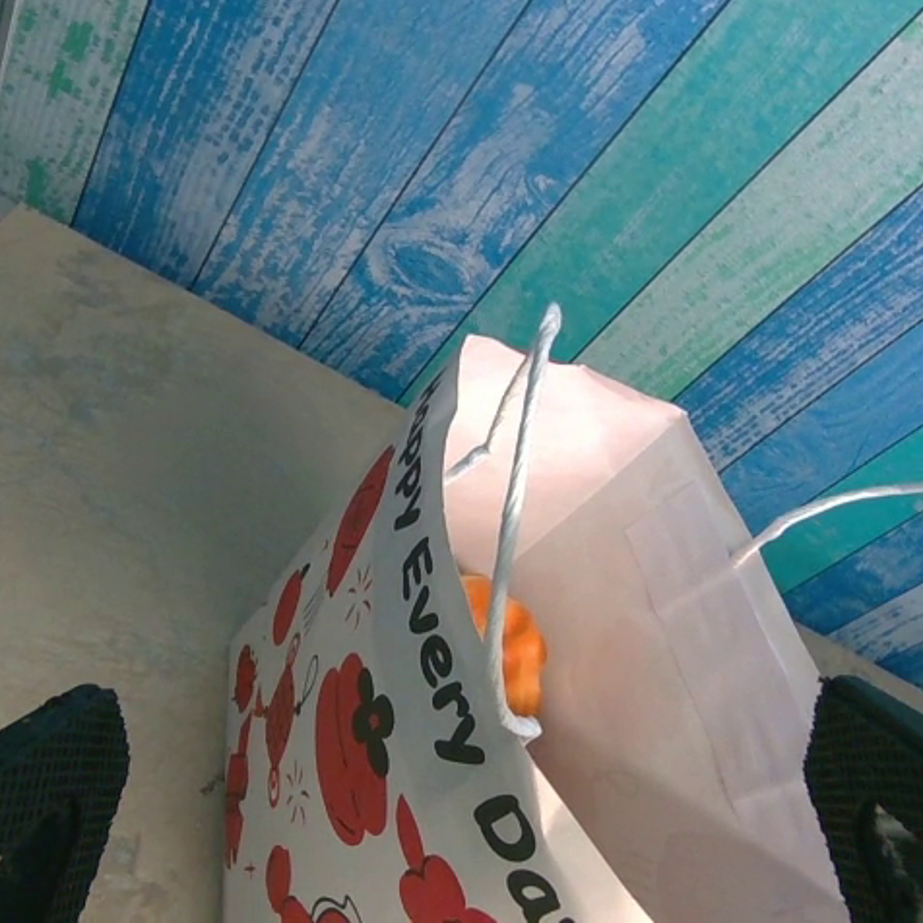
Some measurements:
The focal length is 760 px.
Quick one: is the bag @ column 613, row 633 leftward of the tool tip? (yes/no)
no
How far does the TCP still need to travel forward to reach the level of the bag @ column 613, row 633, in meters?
0.194
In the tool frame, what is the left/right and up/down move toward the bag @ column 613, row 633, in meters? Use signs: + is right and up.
(0.066, -0.148)
